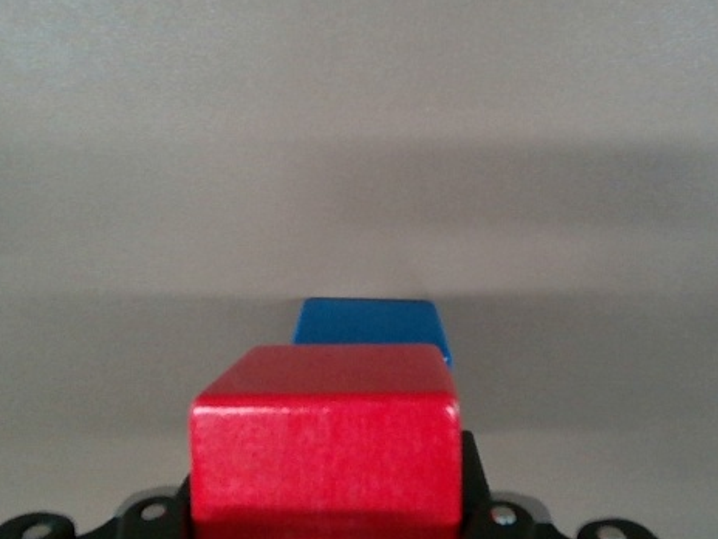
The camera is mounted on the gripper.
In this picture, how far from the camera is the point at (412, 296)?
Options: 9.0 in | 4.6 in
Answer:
9.0 in
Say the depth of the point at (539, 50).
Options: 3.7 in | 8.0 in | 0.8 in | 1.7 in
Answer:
8.0 in
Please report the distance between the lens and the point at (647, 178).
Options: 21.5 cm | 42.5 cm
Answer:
21.5 cm
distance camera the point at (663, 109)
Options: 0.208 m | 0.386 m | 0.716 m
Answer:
0.208 m
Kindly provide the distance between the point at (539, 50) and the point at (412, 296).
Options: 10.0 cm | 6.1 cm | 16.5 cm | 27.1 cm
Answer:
10.0 cm
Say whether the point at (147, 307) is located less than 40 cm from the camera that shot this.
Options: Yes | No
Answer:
Yes
